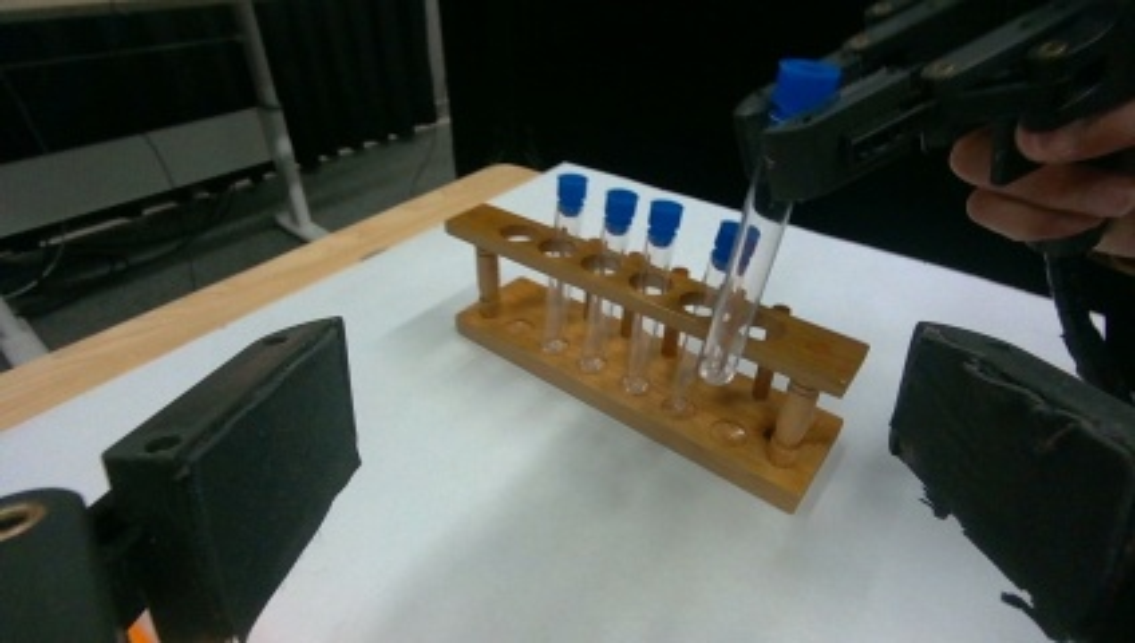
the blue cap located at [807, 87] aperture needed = 1.7 cm
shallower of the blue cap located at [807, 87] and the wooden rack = the blue cap
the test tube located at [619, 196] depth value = 29.1 cm
